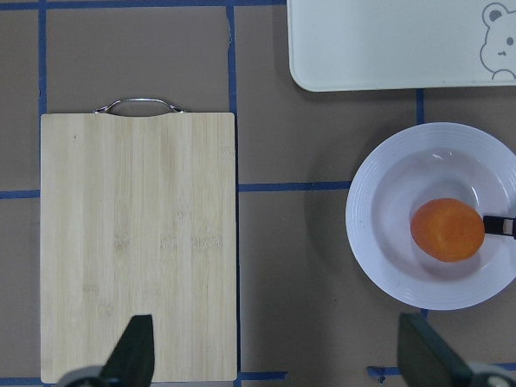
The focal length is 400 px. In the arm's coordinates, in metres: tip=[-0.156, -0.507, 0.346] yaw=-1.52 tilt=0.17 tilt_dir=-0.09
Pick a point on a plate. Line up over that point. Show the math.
Plate: pixel (432, 161)
Spot straight below the gripper: (247, 242)
Gap right in the picture ≈ 0.231 m
Gap up in the picture ≈ 0.097 m
Picture right, in the arm's axes = (cos(yaw), sin(yaw)) = (cos(-1.52), sin(-1.52)) = (0.051, -0.999)
Picture up, in the arm's axes = (-sin(yaw), cos(yaw)) = (0.999, 0.051)
Move = gap right · picture right + gap up · picture up = 0.231 · (0.051, -0.999) + 0.097 · (0.999, 0.051) = (0.109, -0.226) m
New position = tip + move = (-0.156, -0.507) + (0.109, -0.226) = (-0.047, -0.733) m
Length of the move = √(0.109² + (-0.226)²) = 0.251 m
Lined up to begin with (within 0.02 m)? 0.251 ≥ 0.02, so no
